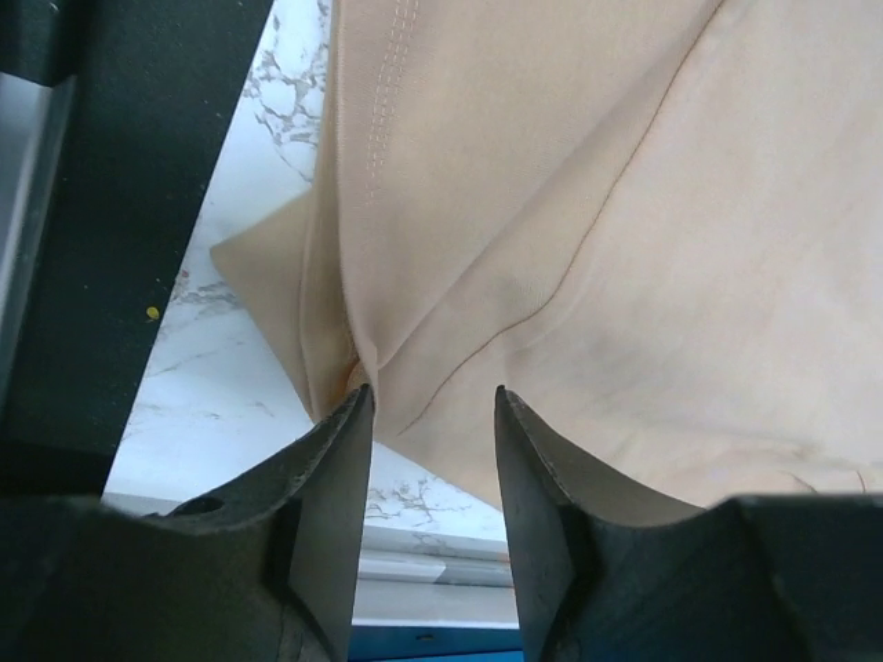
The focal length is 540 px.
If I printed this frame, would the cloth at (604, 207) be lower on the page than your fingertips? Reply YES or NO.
NO.
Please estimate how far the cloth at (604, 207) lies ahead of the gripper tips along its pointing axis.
Around 6.5 cm.
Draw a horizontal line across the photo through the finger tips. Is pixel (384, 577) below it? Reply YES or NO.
YES.
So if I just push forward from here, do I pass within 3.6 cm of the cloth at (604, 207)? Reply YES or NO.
NO.
